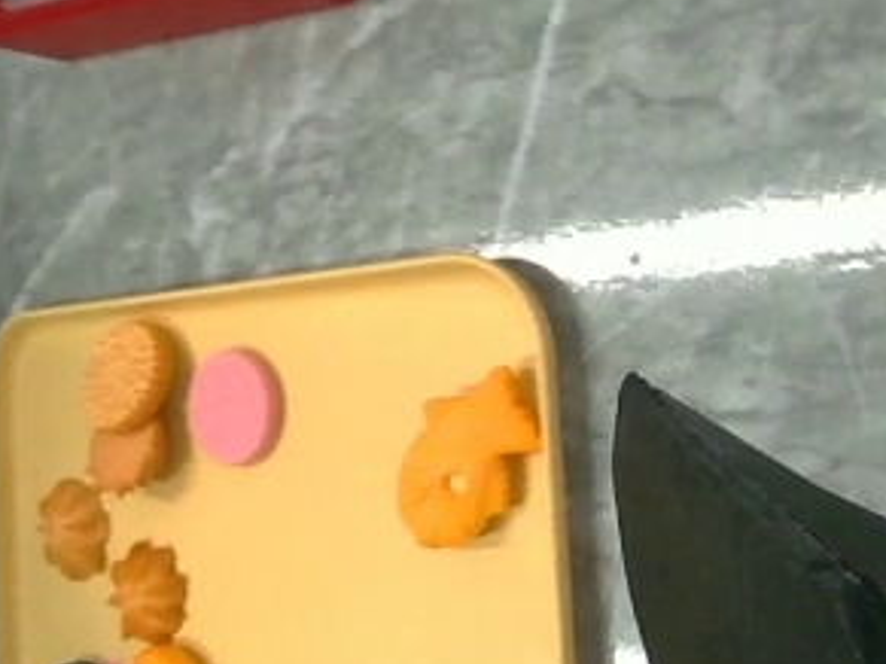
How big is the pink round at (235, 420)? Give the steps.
True size ≈ 4.4 cm
Opposite edges: (235, 348), (235, 464)
Size in the image = 464 − 348 = 116 px
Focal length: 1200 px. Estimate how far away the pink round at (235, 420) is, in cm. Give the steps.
Distance = focal length × true size ÷ size in the image = 1200 × 4.4 ÷ 116 = 45.5 cm
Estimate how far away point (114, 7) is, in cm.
44.8
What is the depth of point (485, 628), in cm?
38.4
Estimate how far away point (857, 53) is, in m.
0.318
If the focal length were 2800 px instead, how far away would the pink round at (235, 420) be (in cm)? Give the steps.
Distance = focal length × true size ÷ size in the image = 2800 × 4.4 ÷ 116 = 106.2 cm
